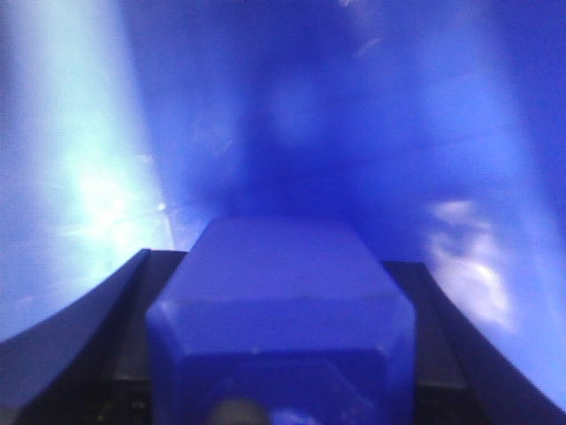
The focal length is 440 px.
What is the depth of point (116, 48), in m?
0.213
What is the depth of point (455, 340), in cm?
8.0
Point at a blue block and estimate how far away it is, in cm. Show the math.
Location: (279, 313)
Opposite edges: (147, 321), (413, 321)
Size in the image = 413 - 147 = 266 px
Physical size ≈ 4.2 cm
Depth = focal length · physical size / size in the image = 440 · 4.2 / 266 = 6.9 cm
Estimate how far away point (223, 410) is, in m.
0.063
